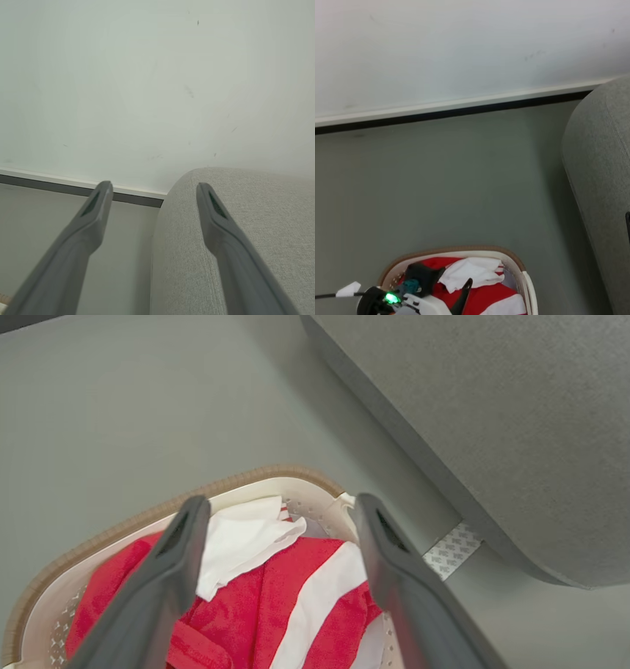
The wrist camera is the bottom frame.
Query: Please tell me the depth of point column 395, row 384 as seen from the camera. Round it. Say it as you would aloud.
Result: forty-four centimetres
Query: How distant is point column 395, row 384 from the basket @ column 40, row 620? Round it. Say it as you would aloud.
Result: forty-three centimetres
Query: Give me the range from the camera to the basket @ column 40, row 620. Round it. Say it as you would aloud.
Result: twenty-five centimetres
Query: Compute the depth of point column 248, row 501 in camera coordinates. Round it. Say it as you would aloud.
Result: thirty-five centimetres
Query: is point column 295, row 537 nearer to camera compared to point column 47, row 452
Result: yes
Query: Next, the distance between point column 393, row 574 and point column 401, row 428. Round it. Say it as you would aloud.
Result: forty-three centimetres
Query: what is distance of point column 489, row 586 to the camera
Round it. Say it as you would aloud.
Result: fifty-two centimetres
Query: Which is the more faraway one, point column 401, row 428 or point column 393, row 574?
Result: point column 401, row 428
